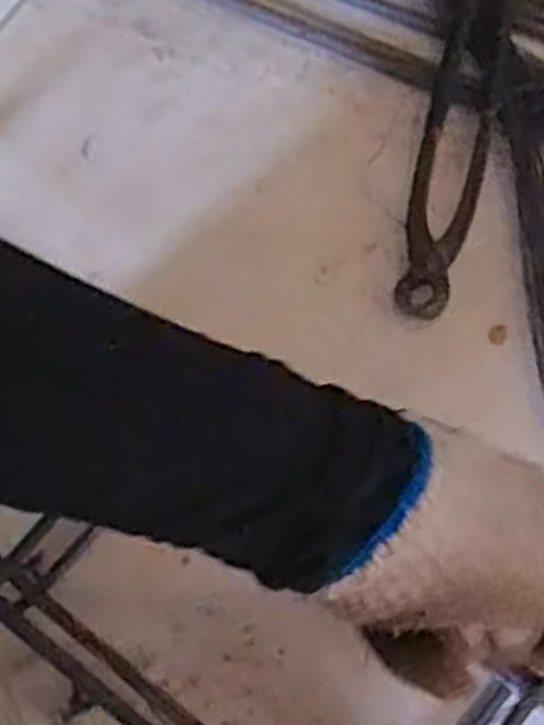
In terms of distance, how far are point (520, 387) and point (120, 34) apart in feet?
1.059

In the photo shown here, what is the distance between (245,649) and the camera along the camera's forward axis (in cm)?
49.3

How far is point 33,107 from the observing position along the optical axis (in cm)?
58.8

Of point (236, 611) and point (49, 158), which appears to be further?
point (49, 158)

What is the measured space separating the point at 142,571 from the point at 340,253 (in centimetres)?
20.2

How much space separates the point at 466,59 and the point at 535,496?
321 mm

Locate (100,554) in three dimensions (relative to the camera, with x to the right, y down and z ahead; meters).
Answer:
(-0.089, 0.101, 0.513)

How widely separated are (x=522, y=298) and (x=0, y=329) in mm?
318

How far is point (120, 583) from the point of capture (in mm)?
507

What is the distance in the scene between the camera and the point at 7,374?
0.979 feet

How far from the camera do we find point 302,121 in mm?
576

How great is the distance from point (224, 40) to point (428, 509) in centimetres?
39.8

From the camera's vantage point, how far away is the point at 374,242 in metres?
0.543

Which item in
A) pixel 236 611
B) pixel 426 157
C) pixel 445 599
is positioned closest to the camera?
pixel 445 599

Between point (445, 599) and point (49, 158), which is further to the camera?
point (49, 158)

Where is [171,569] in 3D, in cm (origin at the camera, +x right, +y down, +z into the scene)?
(-5.2, 10.8, 51.1)

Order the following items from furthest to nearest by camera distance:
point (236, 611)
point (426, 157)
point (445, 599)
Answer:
point (426, 157) > point (236, 611) > point (445, 599)

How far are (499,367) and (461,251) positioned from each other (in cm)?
6.7

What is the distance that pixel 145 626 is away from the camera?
19.64 inches

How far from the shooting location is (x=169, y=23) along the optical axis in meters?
0.612

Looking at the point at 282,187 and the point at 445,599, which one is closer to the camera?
the point at 445,599

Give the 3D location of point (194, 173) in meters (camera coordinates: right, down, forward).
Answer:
(-0.044, -0.108, 0.573)

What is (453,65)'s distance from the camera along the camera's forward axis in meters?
0.563
